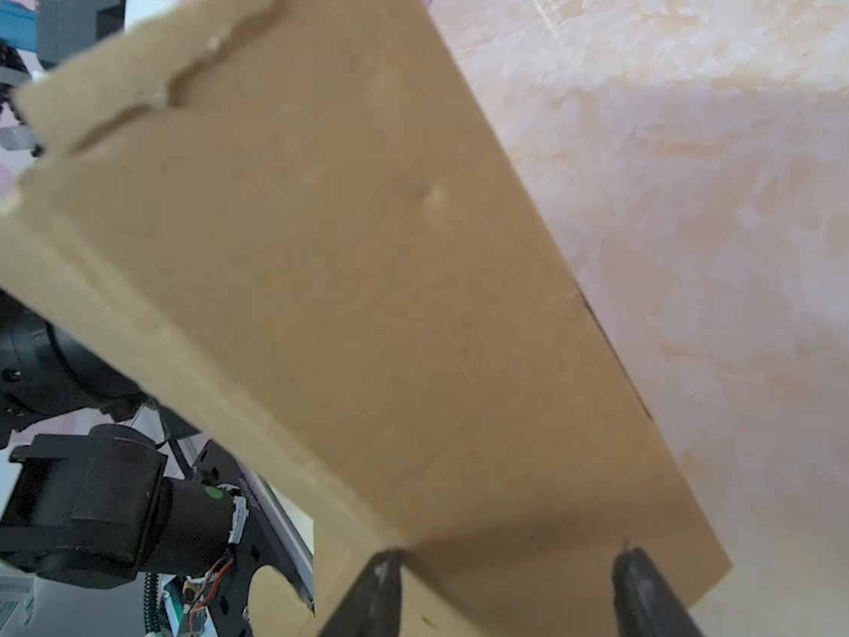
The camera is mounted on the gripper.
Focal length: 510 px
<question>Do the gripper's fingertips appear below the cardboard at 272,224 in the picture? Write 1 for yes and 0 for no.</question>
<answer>1</answer>
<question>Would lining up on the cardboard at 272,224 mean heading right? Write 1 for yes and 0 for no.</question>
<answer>0</answer>
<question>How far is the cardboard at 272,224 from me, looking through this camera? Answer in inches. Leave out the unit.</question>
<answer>2.6</answer>
